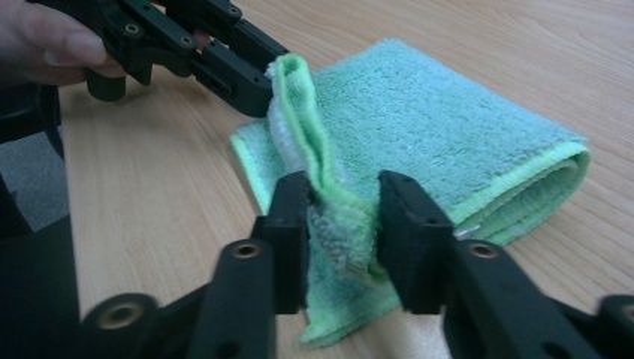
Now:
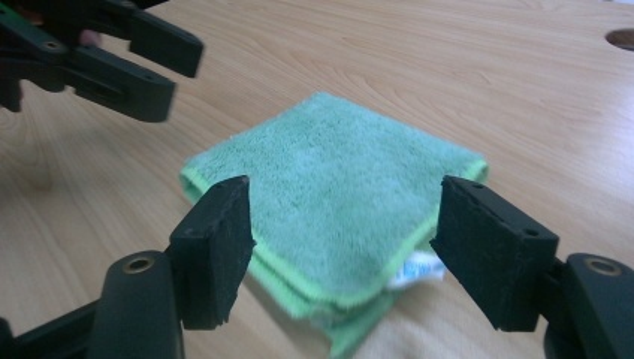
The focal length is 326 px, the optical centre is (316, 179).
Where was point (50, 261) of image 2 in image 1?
[217, 154]
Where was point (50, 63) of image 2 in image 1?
moved
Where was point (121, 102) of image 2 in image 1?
moved
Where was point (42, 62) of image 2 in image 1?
moved
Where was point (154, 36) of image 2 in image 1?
moved
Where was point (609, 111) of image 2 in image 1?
out of view
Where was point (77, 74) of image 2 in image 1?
moved
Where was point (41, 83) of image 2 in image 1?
moved
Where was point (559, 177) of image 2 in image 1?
out of view
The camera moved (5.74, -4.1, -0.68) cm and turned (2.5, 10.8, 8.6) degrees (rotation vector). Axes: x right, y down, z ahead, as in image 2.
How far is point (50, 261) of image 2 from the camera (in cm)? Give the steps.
In image 1: (217, 154)
Lens distortion: small
Corrected for the turn = (217, 154) rotated by (-2.5, -10.8, -8.6) degrees = (143, 188)
Disparity in x = 143 - 50 = 93 px
Pixels from centre = 143 - 316 = -173 px
Depth = (focal length * move right - pixels from centre * move ahead) / disparity = (326 * 5.74 - (-173) * (-0.68)) / 93 = (1871.24 - 117.64) / 93 = 1753.6 / 93 = 18.9 cm
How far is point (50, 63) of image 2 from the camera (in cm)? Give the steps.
In image 1: it moved, so can't triangulate
Estimated depth ~ 13.1 cm
